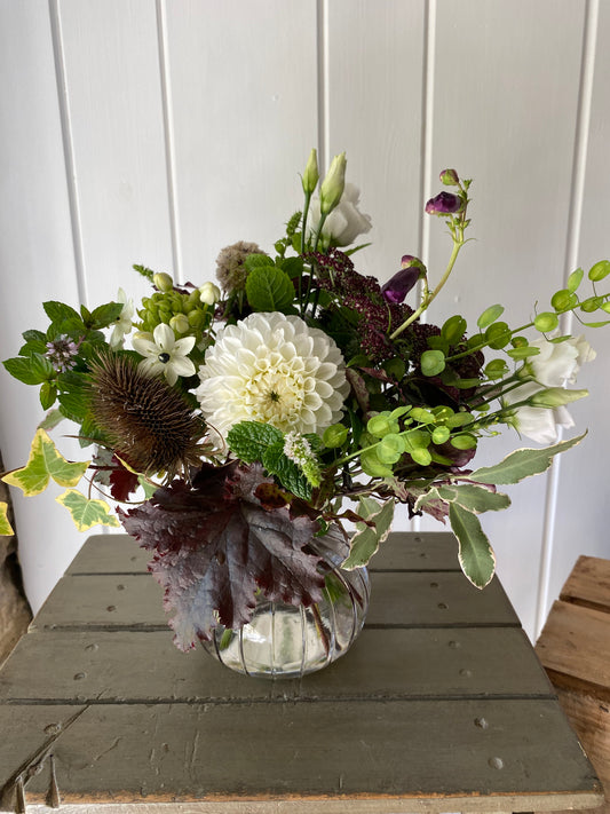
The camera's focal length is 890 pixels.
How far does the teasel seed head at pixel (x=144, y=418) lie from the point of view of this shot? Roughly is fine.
About 21 in.

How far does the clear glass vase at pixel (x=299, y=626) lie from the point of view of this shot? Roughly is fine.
About 25 in.

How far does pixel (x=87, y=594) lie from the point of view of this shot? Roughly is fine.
About 30 in.

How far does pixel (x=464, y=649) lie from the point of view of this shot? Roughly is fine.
About 27 in.

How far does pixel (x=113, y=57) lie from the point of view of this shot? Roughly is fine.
About 32 in.

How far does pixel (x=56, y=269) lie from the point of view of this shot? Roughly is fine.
About 35 in.

